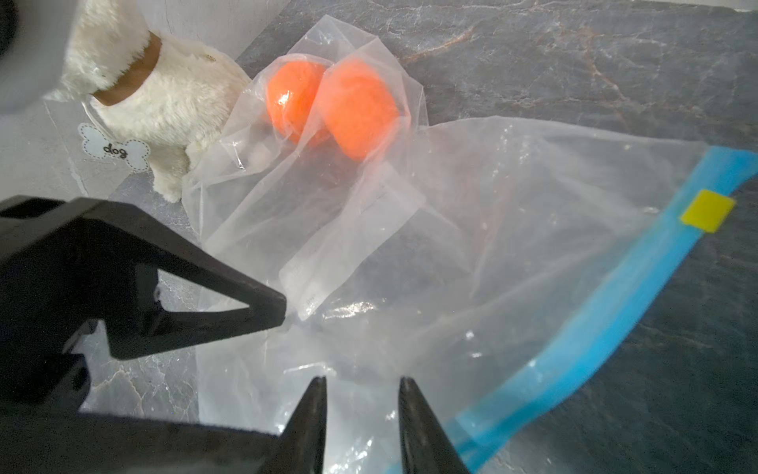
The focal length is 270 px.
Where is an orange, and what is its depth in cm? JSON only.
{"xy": [293, 84], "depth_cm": 23.9}
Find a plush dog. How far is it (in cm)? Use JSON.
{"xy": [162, 86], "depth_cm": 23.5}
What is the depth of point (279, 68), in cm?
24.6
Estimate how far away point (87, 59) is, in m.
0.191
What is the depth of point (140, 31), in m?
0.217
